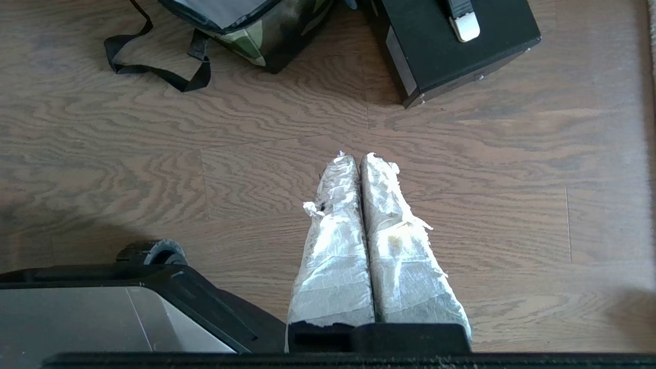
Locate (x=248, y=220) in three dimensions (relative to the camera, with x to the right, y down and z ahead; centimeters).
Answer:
(-14.9, 6.6, 59.3)

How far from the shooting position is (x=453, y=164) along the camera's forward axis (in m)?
0.566

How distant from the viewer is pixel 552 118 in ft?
1.818

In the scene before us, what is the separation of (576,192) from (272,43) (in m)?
0.566

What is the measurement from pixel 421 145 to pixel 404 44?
0.641ft

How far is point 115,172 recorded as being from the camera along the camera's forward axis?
599mm

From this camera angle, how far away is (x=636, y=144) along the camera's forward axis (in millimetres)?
551

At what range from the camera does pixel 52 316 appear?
0.352 m

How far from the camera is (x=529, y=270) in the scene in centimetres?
57.0

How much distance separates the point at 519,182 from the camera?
0.562 m

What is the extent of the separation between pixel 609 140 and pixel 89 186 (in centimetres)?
93.9

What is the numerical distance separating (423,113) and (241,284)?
45.0 cm

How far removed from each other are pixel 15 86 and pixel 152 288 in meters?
0.559

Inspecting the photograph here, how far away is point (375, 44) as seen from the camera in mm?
563

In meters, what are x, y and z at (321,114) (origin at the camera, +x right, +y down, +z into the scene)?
(-0.017, -0.123, 0.575)

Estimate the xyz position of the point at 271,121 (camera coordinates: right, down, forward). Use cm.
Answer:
(-10.4, -11.1, 58.0)

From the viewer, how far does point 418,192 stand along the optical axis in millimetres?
572
